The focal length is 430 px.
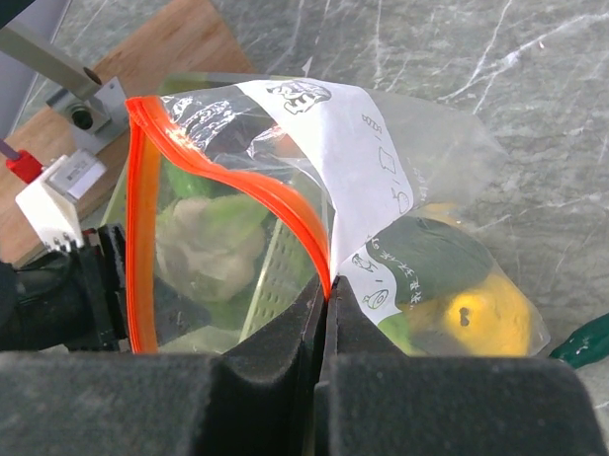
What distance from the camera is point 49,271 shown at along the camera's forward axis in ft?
0.992

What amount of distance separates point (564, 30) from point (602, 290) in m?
0.262

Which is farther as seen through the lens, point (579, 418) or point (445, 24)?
point (445, 24)

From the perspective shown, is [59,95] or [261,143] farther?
[59,95]

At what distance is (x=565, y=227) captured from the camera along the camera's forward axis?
355mm

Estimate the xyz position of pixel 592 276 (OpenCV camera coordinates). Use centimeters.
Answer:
(24.2, 4.1, 33.6)

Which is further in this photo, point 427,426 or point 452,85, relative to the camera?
point 452,85

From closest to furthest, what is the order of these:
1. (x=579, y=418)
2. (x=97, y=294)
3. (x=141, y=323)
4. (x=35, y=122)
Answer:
(x=579, y=418), (x=141, y=323), (x=97, y=294), (x=35, y=122)

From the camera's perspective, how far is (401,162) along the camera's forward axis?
0.542 ft

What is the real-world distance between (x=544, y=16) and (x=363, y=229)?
0.420 metres

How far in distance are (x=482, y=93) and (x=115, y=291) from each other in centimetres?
38.1

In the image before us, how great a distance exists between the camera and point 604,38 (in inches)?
15.17

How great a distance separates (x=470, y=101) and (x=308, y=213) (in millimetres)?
367

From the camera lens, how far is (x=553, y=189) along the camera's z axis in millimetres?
368

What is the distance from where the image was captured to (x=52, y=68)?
522 mm

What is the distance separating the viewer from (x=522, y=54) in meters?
0.415

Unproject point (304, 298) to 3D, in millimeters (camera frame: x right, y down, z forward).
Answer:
(0, 19, 116)

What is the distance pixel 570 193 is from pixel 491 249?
3.35 inches

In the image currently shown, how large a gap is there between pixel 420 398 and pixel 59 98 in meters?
0.651

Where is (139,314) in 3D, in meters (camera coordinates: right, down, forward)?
(-0.081, 0.043, 0.222)

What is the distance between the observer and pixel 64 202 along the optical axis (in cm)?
32.1

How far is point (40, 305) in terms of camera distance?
0.290m

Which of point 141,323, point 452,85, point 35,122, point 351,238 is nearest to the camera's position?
point 351,238
